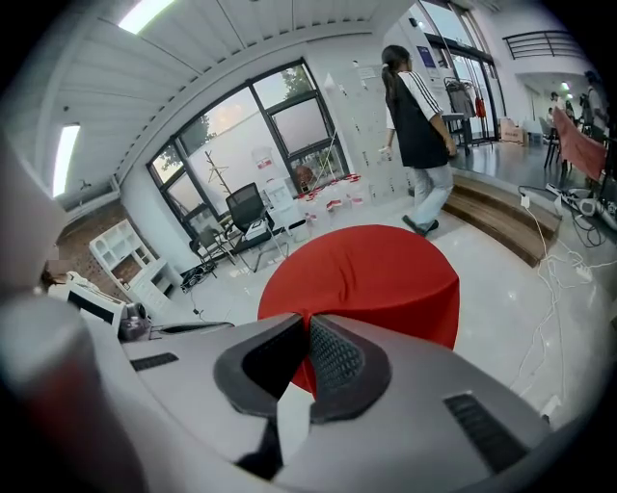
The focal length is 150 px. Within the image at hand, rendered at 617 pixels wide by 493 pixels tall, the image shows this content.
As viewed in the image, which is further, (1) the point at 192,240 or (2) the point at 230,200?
(1) the point at 192,240

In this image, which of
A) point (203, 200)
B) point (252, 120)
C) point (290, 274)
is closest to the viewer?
point (290, 274)

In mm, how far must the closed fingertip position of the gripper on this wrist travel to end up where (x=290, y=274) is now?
323

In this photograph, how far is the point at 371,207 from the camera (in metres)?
1.89

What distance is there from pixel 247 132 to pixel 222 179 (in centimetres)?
88.2

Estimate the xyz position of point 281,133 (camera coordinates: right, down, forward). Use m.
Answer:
(-0.456, -1.747, 1.943)

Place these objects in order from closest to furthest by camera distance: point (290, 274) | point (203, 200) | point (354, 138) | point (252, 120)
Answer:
point (290, 274) < point (354, 138) < point (252, 120) < point (203, 200)

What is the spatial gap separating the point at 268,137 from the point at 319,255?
2365 millimetres

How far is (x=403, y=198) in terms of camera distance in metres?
1.79

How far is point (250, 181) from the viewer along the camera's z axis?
2262mm

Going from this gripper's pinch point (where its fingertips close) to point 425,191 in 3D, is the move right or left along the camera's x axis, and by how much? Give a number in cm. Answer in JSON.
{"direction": "right", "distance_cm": 97.9}

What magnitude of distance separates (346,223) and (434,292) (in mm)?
1666

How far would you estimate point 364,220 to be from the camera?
172.2 cm

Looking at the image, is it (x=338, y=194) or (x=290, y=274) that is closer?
(x=290, y=274)

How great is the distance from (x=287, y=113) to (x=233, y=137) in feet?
3.08

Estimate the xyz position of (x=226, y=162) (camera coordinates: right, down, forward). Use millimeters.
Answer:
(-1412, -1380, 2060)

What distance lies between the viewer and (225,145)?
1927mm

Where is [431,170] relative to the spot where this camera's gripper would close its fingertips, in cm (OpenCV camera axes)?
(88.9, -58.5, 70.0)

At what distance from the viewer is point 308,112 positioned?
70.81 inches

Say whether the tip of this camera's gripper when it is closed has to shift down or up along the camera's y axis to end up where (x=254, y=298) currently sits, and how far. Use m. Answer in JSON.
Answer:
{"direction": "down", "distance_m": 0.496}

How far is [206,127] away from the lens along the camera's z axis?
172.4 centimetres

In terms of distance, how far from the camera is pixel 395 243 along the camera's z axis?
0.35 metres

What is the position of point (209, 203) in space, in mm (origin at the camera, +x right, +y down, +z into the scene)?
(-1878, -758, 2359)

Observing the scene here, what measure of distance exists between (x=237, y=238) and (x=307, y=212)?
1083 mm

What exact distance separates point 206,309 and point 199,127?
2857 millimetres

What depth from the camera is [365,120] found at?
133.0 cm

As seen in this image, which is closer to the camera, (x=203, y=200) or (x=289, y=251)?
(x=289, y=251)
